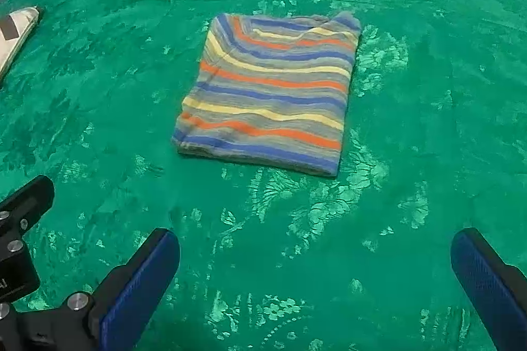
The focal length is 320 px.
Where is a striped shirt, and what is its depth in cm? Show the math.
Location: (268, 91)
Edges: (198, 72), (348, 96)
Size in pixels = sqrt((348 - 198)^2 + (96 - 72)^2) = 152 px
Real size ≈ 19.3 cm
Depth = focal length * real size / size in pixels = 320 * 19.3 / 152 = 40.6 cm
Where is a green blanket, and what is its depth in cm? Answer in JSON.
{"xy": [465, 91], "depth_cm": 41.1}
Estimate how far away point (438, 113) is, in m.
0.391
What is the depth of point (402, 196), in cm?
33.0
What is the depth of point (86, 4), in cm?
58.0
